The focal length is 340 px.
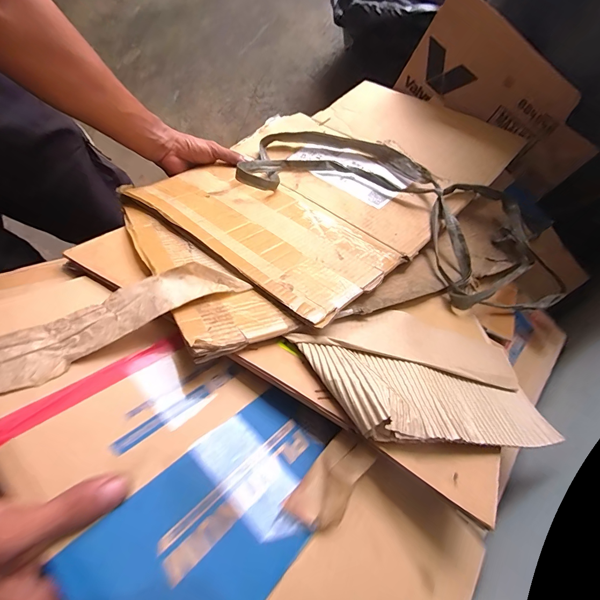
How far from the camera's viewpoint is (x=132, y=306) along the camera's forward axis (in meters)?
0.33

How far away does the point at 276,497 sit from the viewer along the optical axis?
266mm

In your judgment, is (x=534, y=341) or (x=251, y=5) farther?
(x=251, y=5)

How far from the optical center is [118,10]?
144.5 cm

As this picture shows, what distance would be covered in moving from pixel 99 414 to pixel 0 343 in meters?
0.10

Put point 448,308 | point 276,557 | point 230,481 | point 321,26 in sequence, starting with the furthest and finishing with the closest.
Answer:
point 321,26
point 448,308
point 230,481
point 276,557

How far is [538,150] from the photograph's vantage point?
2.080ft

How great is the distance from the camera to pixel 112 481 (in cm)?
23.6

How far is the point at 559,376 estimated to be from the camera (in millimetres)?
598

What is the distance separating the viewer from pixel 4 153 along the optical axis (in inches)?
16.94

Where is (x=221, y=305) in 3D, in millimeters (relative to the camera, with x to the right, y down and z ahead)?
(-80, 5, 351)

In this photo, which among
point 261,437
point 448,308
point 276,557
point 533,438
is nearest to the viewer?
point 276,557

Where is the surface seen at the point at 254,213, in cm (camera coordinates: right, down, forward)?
(-6.3, -12.1, 47.8)

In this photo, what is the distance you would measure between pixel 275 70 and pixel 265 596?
5.013ft

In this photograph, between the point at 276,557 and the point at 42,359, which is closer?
the point at 276,557

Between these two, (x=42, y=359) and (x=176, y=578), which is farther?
(x=42, y=359)

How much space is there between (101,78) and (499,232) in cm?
59.5

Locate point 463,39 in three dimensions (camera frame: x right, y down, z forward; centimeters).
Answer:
(29.6, -47.2, 62.1)

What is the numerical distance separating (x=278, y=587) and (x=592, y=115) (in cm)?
77.8

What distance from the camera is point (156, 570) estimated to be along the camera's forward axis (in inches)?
8.57

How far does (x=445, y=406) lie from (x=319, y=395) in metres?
0.12

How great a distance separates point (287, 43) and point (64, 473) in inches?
62.39

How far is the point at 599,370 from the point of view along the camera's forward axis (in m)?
0.56
